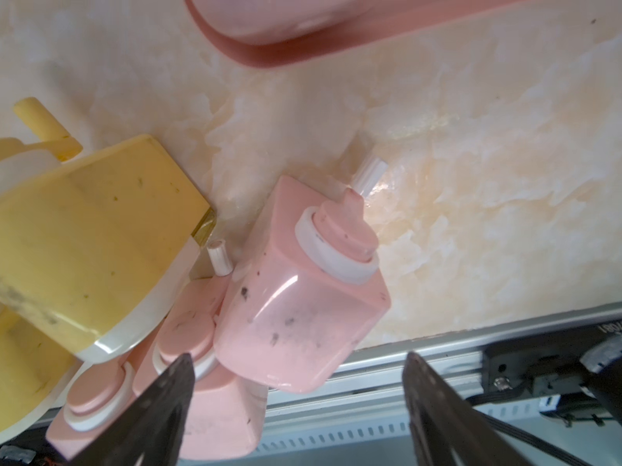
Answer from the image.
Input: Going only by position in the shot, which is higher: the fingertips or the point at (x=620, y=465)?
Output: the fingertips
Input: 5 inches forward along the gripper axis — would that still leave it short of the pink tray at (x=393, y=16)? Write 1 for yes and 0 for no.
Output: 0
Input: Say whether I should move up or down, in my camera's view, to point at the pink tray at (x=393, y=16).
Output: up
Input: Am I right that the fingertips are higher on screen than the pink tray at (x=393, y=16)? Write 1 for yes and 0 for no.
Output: 0
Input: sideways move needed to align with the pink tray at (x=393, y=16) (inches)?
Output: right 1.7 inches
